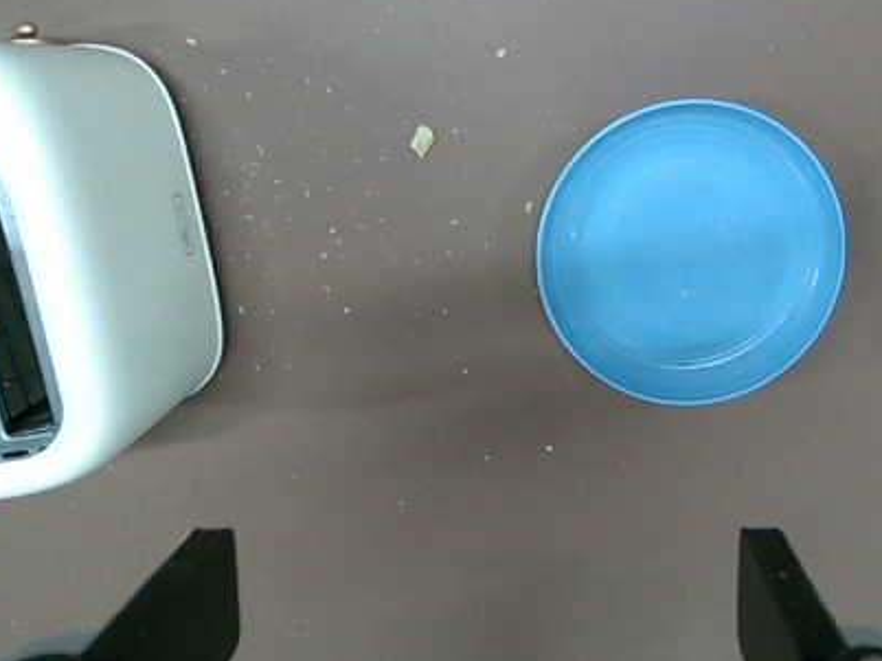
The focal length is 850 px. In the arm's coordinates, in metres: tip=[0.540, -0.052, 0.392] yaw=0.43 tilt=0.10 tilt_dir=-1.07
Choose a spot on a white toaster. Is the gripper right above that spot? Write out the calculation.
White toaster: at (34, 161)
Going straight down, the gripper lands at: (524, 205)
Offset right in the picture ≈ -0.224 m
Offset up in the picture ≈ 0.052 m
Picture right, in the arm's axes = (cos(yaw), sin(yaw)) = (cos(0.43), sin(0.43)) = (0.909, 0.417)
Picture up, in the arm's axes = (-sin(yaw), cos(yaw)) = (-0.417, 0.909)
Move = offset right * picture right + offset up * picture up = -0.224 * (0.909, 0.417) + 0.052 * (-0.417, 0.909) = (-0.225, -0.046) m
Target = tip + move = (0.540, -0.052) + (-0.225, -0.046) = (0.315, -0.098) m
Distance to move = sqrt((-0.225)^2 + (-0.046)^2) = 0.230 m
Lined up (within 0.02 m)? 0.230 >= 0.02, so no
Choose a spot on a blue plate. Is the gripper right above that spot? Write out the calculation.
Blue plate: at (692, 236)
Going straight down, the gripper lands at: (524, 205)
Offset right in the picture ≈ 0.110 m
Offset up in the picture ≈ -0.022 m
Picture right, in the arm's axes = (cos(yaw), sin(yaw)) = (cos(0.43), sin(0.43)) = (0.909, 0.417)
Picture up, in the arm's axes = (-sin(yaw), cos(yaw)) = (-0.417, 0.909)
Move = offset right * picture right + offset up * picture up = 0.110 * (0.909, 0.417) + (-0.022) * (-0.417, 0.909) = (0.109, 0.026) m
Target = tip + move = (0.540, -0.052) + (0.109, 0.026) = (0.649, -0.026) m
Distance to move = sqrt(0.109^2 + 0.026^2) = 0.112 m
Lined up (within 0.02 m)? 0.112 >= 0.02, so no
